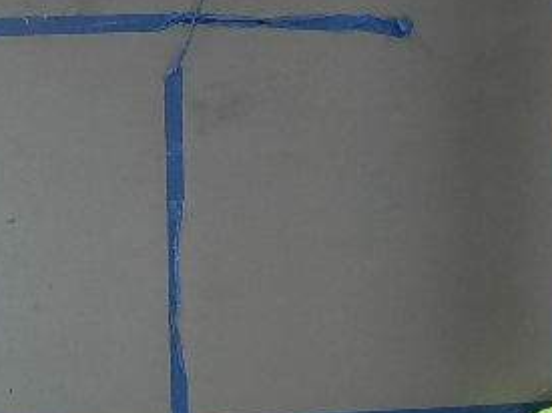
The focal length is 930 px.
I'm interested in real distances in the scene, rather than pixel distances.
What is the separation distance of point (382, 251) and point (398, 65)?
0.358 feet

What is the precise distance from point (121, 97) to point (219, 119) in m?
0.057

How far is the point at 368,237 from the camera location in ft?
1.813

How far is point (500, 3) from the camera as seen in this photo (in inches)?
21.17

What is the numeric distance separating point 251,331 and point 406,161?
0.440ft

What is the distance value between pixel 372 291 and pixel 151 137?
0.521ft

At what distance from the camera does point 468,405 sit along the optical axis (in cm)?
58.2

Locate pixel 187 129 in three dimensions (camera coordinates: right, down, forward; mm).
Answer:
(-50, -44, 525)

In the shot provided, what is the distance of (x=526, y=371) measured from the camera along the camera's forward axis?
1.912ft

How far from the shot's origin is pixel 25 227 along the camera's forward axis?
52.1cm

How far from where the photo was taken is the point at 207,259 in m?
0.540

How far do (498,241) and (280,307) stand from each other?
135 millimetres

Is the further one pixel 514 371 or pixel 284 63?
pixel 514 371

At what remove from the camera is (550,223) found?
1.862 ft

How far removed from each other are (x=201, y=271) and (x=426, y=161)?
0.145 m

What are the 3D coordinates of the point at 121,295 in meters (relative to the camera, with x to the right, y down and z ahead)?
(-0.089, 0.052, 0.537)

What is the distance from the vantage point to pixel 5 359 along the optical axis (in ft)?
1.751

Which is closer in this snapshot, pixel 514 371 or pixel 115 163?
pixel 115 163

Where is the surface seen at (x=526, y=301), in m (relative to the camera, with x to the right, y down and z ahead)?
(0.149, 0.056, 0.574)

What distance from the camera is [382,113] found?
0.540m

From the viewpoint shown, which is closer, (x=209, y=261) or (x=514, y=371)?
(x=209, y=261)
